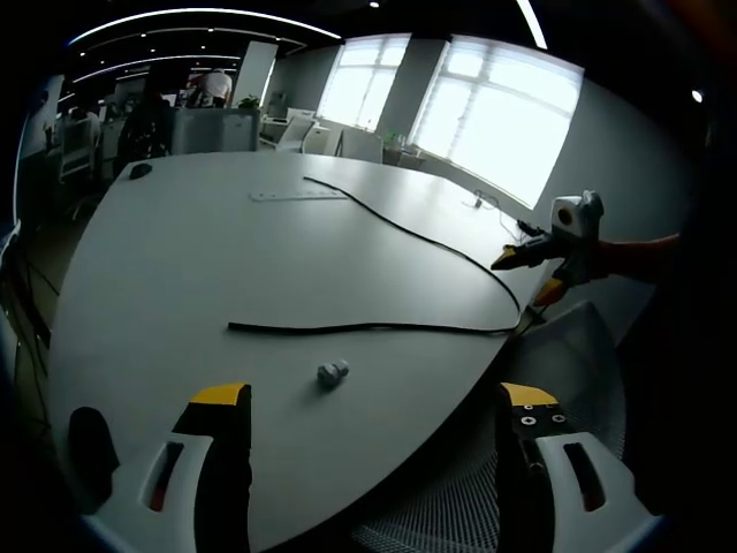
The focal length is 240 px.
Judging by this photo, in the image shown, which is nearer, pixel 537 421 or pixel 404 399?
pixel 537 421

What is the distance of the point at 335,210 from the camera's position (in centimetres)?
61.0

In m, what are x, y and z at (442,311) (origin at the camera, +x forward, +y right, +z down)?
(0.407, 0.121, 0.056)

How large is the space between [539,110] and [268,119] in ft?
12.34

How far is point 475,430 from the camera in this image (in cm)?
24.3

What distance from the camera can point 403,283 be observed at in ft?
1.43

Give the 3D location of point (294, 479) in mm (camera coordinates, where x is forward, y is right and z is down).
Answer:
(147, -66, 171)

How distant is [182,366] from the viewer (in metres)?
0.18

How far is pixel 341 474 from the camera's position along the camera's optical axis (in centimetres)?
16.5

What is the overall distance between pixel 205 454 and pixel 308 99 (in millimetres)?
6251

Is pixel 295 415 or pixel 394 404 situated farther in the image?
pixel 394 404

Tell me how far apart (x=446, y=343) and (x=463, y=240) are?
0.50m

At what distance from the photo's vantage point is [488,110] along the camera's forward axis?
2.03 metres

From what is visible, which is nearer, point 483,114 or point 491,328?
point 491,328

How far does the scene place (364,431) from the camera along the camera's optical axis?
207mm

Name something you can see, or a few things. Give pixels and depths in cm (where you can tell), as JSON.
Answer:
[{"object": "gland", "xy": [332, 373], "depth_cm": 22.7}, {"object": "black cable", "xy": [369, 327]}]

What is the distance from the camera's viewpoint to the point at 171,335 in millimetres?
202

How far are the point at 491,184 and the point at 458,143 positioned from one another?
688mm
